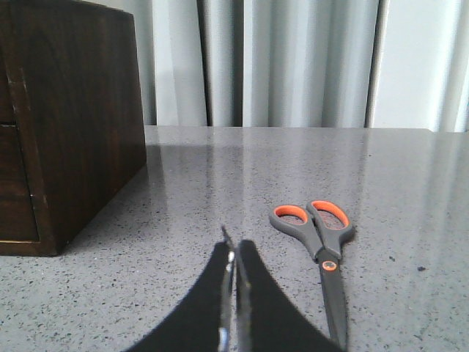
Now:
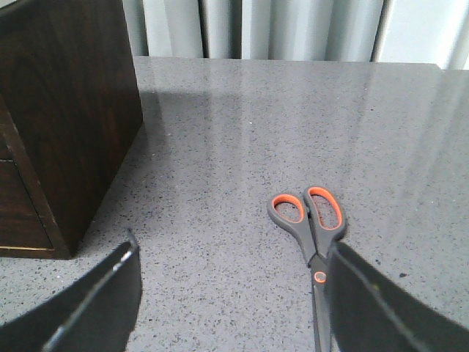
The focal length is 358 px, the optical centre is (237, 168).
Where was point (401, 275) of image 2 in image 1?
[419, 269]
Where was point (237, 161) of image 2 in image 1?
[237, 188]
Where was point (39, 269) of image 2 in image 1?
[19, 264]
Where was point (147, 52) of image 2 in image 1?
[155, 123]
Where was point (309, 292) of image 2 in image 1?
[318, 283]
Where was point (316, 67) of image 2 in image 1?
[314, 131]
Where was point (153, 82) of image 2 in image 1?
[158, 140]
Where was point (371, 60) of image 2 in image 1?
[364, 126]
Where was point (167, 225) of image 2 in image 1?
[162, 231]
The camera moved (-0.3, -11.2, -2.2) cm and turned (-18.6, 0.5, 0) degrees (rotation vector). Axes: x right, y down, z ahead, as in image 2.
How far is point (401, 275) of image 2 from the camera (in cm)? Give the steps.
Match in image 1: (419, 269)
Lens distortion: small
With the camera's turn undone = (419, 269) rotated by (18.6, -0.5, 0) degrees = (409, 150)
Disparity in y = 150 - 275 = -125 px
Pixels from centre = 150 - 168 = -18 px
Depth = (focal length * move down - pixels from centre * move ahead) / disparity = (358 * (-11.2) - (-18) * (-2.2)) / (-125) = (-4009.6 - 39.6) / (-125) = -4049.2 / (-125) = 32.4 cm
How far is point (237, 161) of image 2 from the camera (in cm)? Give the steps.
Match in image 1: (237, 188)
Lens distortion: small
With the camera's turn undone = (237, 188) rotated by (18.6, -0.5, 0) degrees = (234, 69)
Disparity in y = 69 - 161 = -92 px
Pixels from centre = 69 - 168 = -99 px
Depth = (focal length * move down - pixels from centre * move ahead) / disparity = (358 * (-11.2) - (-99) * (-2.2)) / (-92) = (-4009.6 - 217.8) / (-92) = -4227.4 / (-92) = 45.9 cm
